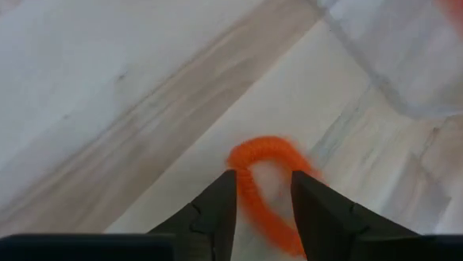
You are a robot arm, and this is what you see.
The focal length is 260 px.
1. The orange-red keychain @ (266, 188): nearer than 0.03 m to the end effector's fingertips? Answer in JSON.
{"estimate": true}
